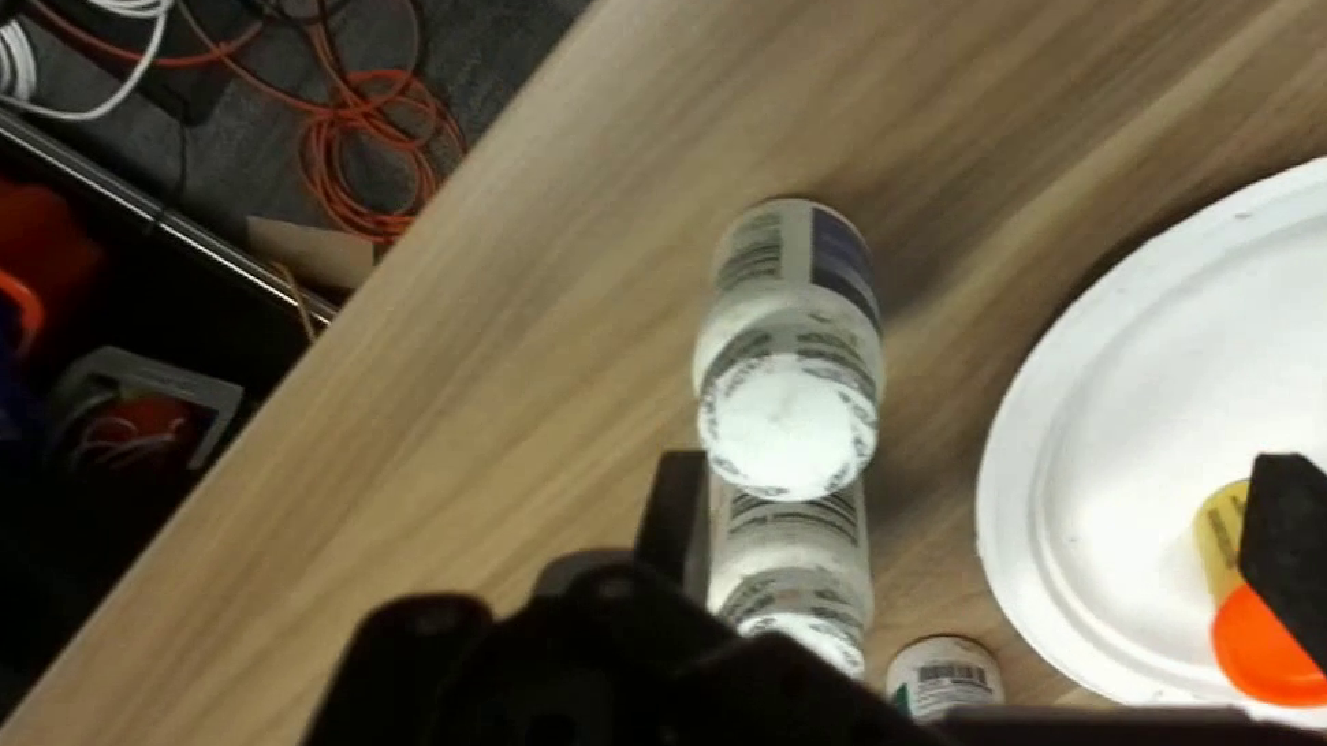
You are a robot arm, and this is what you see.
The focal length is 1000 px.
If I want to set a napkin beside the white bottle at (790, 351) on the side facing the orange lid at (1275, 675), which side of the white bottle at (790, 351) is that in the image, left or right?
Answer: Right.
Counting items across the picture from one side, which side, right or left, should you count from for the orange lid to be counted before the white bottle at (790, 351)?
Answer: Right.
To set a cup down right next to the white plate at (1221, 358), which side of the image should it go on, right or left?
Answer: Right.
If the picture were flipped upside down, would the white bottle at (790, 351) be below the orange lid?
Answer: Yes.
